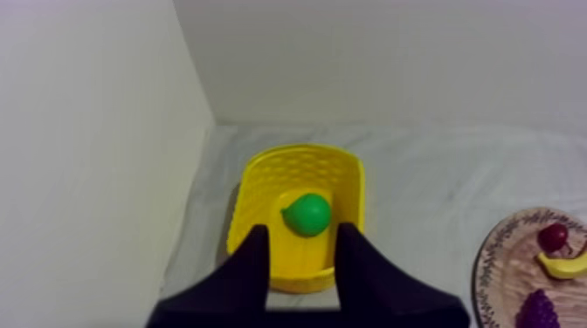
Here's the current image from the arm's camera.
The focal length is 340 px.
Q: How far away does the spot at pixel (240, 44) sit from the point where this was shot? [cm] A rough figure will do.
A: About 62 centimetres.
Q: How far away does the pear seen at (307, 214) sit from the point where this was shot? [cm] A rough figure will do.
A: About 56 centimetres.
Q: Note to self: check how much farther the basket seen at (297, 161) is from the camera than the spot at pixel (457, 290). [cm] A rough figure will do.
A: About 12 centimetres.
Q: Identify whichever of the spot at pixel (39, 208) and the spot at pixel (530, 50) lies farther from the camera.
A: The spot at pixel (530, 50).
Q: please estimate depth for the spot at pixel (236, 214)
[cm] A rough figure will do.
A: About 51 centimetres.
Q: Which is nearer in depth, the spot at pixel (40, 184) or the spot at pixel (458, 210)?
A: The spot at pixel (40, 184).
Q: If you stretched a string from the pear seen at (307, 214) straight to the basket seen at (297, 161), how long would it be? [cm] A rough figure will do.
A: About 10 centimetres.
